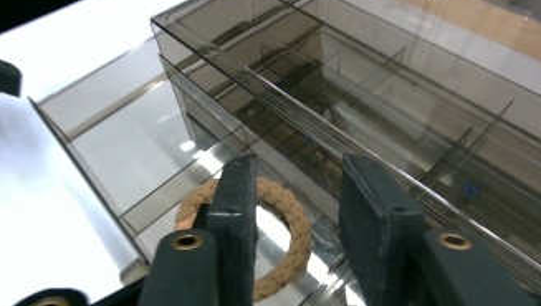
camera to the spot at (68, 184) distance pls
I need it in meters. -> Its depth is about 0.26 m.
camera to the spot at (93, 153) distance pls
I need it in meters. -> Its depth is about 0.27 m.
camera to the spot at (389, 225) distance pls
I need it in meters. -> Its depth is about 0.07 m.
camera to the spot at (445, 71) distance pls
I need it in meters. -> Its depth is about 0.22 m.
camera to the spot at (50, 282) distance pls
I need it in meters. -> Its depth is about 0.21 m.
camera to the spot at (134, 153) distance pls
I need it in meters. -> Its depth is about 0.27 m.
